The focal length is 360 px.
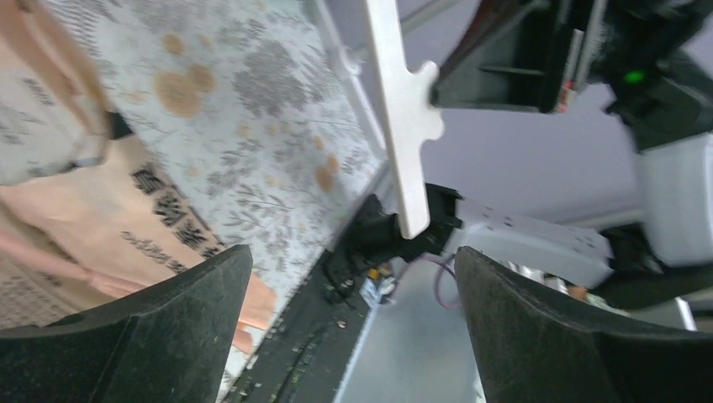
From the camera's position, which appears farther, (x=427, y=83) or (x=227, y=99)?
(x=227, y=99)

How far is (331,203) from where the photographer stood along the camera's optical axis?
1.676ft

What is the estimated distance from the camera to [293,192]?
45.0 cm

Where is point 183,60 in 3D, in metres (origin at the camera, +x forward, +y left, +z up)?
(0.364, 0.177, 0.147)

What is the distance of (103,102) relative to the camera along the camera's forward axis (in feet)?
0.785

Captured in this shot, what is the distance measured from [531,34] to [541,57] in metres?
0.015

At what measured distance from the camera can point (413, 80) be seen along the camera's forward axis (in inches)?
7.48

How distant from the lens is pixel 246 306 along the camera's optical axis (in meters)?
0.277

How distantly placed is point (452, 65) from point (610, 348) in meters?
0.174

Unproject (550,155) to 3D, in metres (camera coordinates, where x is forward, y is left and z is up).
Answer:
(0.703, -0.376, 0.098)

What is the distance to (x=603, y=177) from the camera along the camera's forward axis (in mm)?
698

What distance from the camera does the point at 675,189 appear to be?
0.336 meters

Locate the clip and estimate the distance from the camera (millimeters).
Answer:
[404, 109], 190 millimeters

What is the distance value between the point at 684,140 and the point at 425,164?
0.512 metres

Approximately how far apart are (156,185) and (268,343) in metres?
0.186

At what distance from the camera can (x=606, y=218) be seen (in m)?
0.745

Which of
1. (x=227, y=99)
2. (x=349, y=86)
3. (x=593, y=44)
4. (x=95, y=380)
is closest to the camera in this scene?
(x=95, y=380)

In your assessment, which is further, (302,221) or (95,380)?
(302,221)
